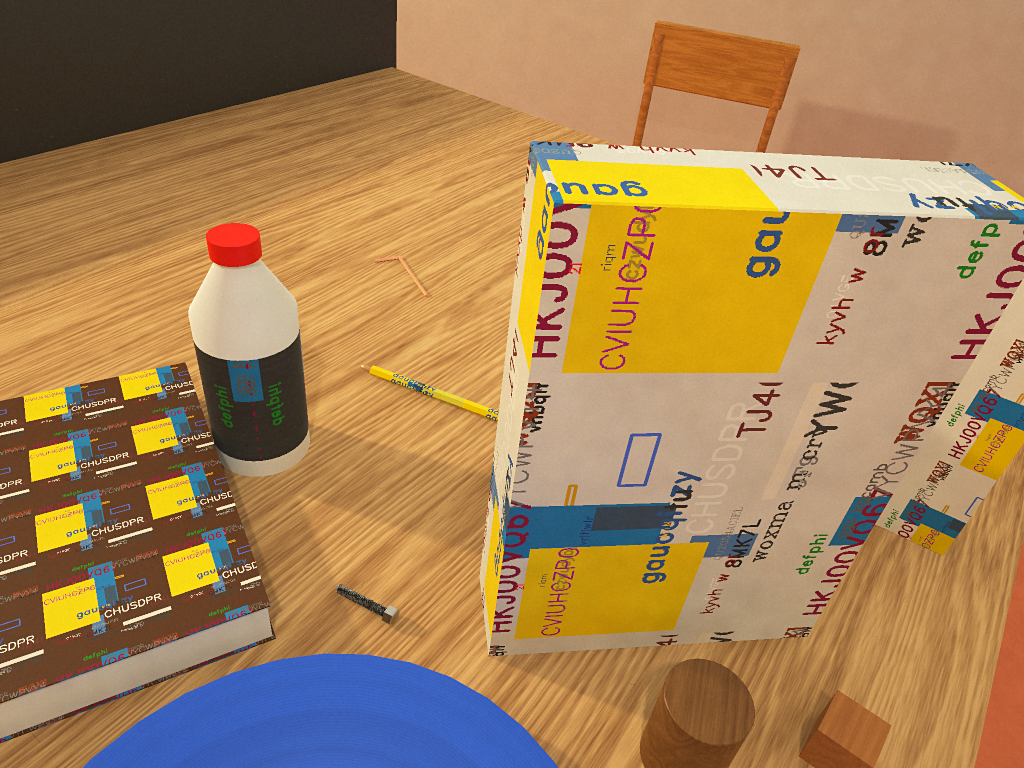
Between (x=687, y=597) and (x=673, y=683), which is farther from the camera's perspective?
(x=687, y=597)

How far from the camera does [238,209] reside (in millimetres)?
821

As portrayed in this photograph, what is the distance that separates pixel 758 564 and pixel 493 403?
263 mm

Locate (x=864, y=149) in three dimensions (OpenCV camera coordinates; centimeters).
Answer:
(130.9, -87.1, 276.8)

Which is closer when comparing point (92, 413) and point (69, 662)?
point (69, 662)

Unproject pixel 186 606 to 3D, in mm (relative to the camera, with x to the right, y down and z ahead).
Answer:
(-174, 119, 398)

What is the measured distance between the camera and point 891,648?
18.08 inches

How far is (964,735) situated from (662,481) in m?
0.247

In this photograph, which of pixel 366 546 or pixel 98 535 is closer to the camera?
pixel 98 535

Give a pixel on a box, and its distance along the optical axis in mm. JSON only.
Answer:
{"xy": [722, 382], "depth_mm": 316}

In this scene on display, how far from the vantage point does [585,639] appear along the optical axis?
0.429 meters

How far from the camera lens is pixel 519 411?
0.323 m

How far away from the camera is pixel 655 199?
263mm

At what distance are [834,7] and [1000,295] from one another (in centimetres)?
271.6

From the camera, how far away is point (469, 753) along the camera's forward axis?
1.217 ft

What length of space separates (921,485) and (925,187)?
0.278m

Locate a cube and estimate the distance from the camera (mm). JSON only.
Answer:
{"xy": [845, 736], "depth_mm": 380}

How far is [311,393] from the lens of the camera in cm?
59.2

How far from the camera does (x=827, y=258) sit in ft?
0.929
